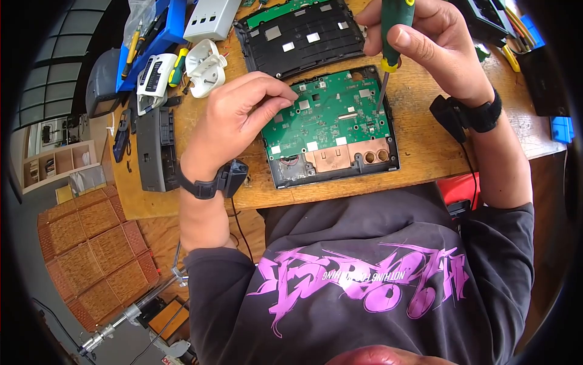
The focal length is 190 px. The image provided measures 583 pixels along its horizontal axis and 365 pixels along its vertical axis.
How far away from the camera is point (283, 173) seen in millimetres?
300

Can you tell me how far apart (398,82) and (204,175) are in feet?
1.00

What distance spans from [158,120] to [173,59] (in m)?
0.14

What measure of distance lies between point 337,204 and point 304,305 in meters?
0.16

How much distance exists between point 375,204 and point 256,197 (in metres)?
0.20

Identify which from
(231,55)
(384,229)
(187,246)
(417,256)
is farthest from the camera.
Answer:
(187,246)

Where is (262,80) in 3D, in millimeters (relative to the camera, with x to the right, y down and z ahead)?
(-34, -114, 179)

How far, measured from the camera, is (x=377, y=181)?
26.0cm

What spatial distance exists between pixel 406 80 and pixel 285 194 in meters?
0.27

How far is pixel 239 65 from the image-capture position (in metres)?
0.28

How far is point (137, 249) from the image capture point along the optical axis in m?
1.79

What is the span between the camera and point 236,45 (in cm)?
26.9

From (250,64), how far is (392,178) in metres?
0.29

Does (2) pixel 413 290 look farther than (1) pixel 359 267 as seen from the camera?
No

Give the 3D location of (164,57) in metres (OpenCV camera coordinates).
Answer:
(-0.288, -0.285, 0.269)

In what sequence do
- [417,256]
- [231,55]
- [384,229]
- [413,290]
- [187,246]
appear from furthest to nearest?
[187,246] > [231,55] > [384,229] > [417,256] > [413,290]

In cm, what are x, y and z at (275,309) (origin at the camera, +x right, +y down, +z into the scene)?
(-2.5, 17.9, 22.5)

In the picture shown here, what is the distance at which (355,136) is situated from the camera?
0.24m

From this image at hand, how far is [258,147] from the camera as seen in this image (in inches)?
11.98

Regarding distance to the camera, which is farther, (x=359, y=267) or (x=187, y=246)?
(x=187, y=246)

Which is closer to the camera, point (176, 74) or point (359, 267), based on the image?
point (359, 267)

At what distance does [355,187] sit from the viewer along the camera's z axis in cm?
27.4

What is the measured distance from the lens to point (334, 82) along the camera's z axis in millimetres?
223
